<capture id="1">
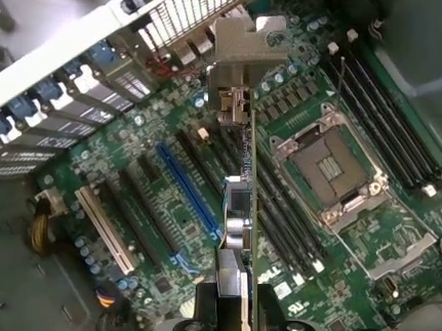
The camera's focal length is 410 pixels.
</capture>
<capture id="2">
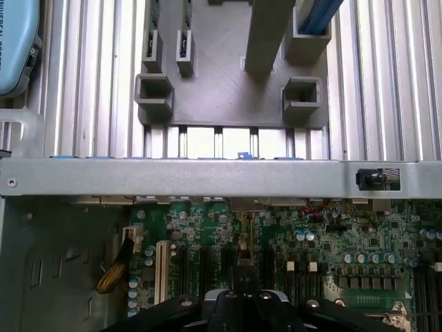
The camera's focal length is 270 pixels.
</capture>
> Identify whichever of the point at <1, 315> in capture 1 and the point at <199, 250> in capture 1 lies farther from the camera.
Measured from the camera, the farther of the point at <1, 315> in capture 1 and the point at <199, 250> in capture 1 is the point at <199, 250> in capture 1.
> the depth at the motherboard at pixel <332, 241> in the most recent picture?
The motherboard at pixel <332, 241> in the most recent picture is at a depth of 10.4 inches.
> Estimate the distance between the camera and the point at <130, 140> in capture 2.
Looking through the camera, the point at <130, 140> in capture 2 is about 11.8 inches away.
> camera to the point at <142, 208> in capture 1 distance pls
From the lens, the point at <142, 208> in capture 1 is about 14.3 inches away.
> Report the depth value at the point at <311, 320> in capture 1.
The point at <311, 320> in capture 1 lies at roughly 14.2 inches from the camera.
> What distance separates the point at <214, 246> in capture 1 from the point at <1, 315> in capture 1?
Taking depth into account, the point at <214, 246> in capture 1 and the point at <1, 315> in capture 1 are 7.0 inches apart.
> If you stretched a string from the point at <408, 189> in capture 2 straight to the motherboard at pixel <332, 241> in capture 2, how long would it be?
Taking depth into account, the point at <408, 189> in capture 2 and the motherboard at pixel <332, 241> in capture 2 are 6.3 inches apart.
